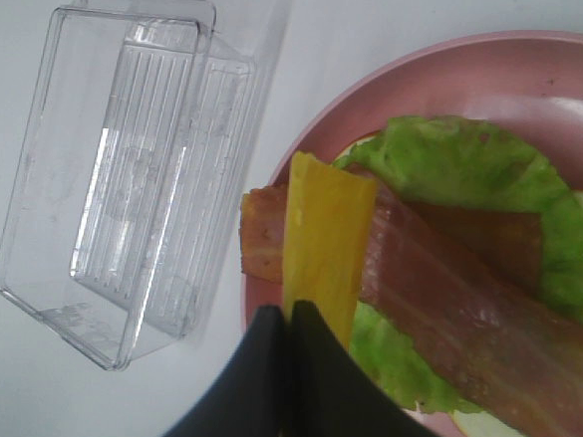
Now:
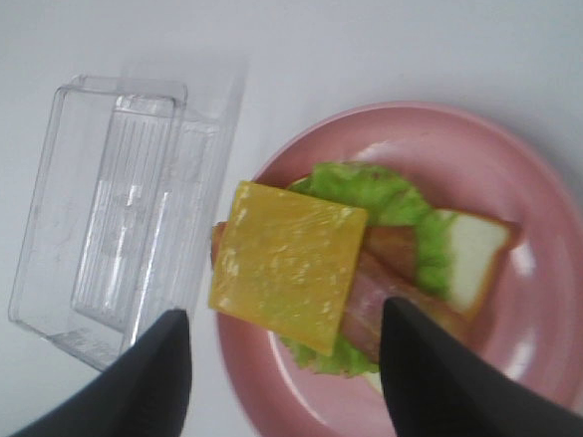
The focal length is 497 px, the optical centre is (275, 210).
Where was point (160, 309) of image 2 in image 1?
[173, 289]
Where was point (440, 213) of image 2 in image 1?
[581, 198]
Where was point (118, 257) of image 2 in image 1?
[125, 221]
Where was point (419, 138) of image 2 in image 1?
[546, 88]
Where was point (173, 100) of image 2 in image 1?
[198, 25]
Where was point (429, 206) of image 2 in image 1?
[563, 187]
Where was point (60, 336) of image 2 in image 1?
[52, 313]
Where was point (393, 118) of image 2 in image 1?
[513, 57]
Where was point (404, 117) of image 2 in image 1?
[531, 55]
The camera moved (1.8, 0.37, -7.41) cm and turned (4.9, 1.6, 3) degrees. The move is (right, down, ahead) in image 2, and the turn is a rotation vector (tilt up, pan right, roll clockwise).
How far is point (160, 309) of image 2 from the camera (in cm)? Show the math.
Same point in image 1: (173, 289)
Lens distortion: small
Corrected for the turn = (173, 289) rotated by (-4.9, -1.6, -3) degrees = (162, 340)
Shift in y = 340 - 309 = 31 px
Pixels from centre = 340 - 210 = 130 px
Depth = (focal length × move down - pixels from centre × move ahead) / shift = (497 × 0.37 - 130 × (-7.41)) / 31 = (183.89 - (-963.3)) / 31 = 1147.19 / 31 = 37.0 cm
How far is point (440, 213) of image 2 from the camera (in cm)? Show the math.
Same point in image 1: (581, 198)
Lens distortion: small
Corrected for the turn = (581, 198) rotated by (-4.9, -1.6, -3) degrees = (562, 225)
Shift in x = 562 - 440 = 122 px
Pixels from centre = 562 - 275 = 287 px
Depth = (focal length × move right - pixels from centre × move ahead) / shift = (497 × 1.8 - 287 × (-7.41)) / 122 = (894.6 - (-2126.67)) / 122 = 3021.27 / 122 = 24.8 cm
